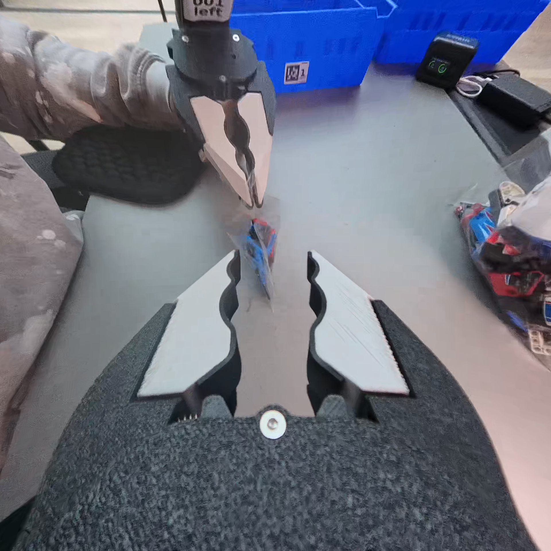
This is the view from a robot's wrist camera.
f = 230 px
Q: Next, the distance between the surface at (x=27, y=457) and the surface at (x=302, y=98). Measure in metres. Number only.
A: 0.554
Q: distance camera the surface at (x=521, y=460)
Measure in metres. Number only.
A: 0.190
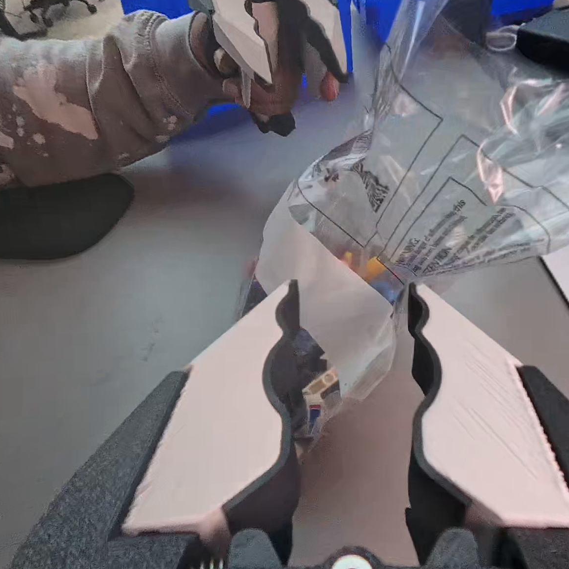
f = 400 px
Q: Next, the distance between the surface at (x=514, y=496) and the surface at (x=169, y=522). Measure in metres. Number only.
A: 0.056
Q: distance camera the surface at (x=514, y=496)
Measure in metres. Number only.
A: 0.056
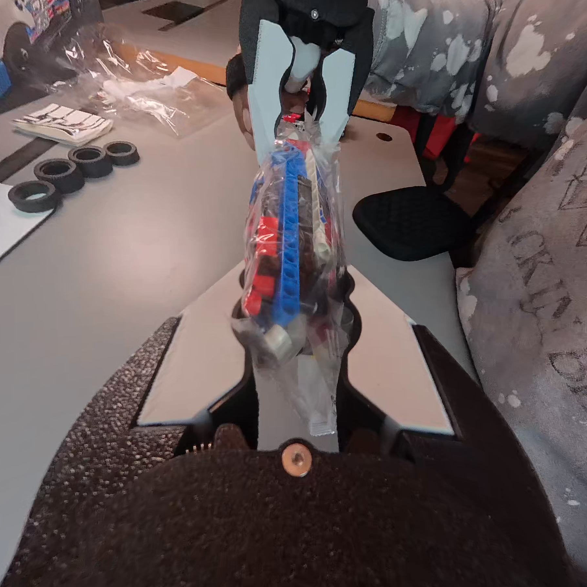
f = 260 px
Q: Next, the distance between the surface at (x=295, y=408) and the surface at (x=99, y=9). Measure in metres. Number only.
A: 0.768
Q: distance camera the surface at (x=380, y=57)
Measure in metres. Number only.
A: 0.270
